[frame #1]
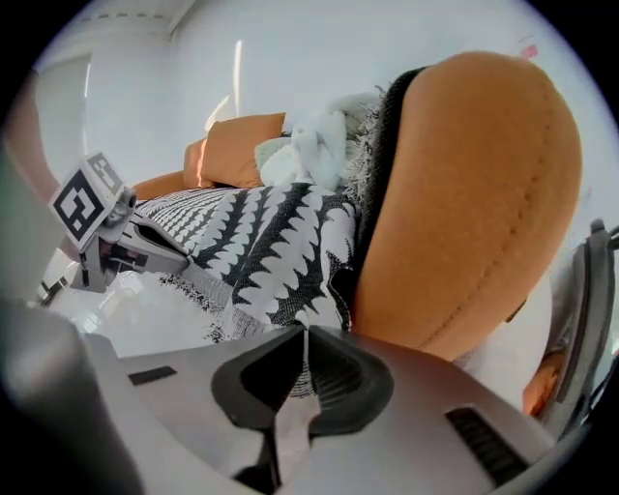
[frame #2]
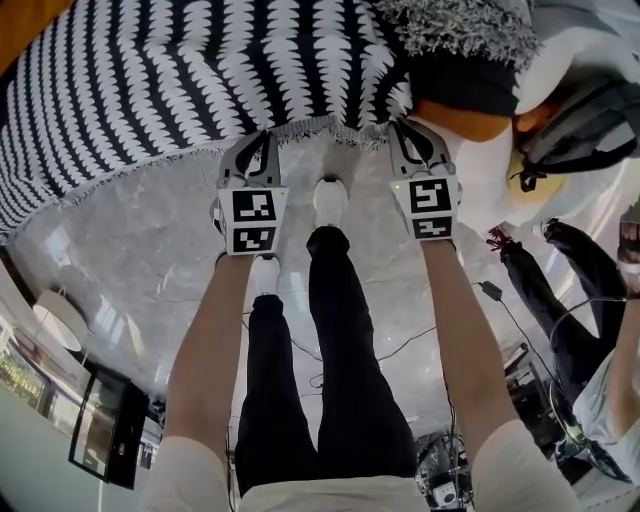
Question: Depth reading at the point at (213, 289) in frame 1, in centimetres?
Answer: 15.8 centimetres

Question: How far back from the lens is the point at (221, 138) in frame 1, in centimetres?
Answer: 62.4 centimetres

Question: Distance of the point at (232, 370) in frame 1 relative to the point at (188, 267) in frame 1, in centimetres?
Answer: 19.0 centimetres

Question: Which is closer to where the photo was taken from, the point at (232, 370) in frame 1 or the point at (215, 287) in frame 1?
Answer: the point at (232, 370) in frame 1

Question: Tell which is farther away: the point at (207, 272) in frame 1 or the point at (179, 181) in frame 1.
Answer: the point at (179, 181) in frame 1

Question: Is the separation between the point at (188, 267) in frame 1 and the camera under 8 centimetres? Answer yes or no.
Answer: no

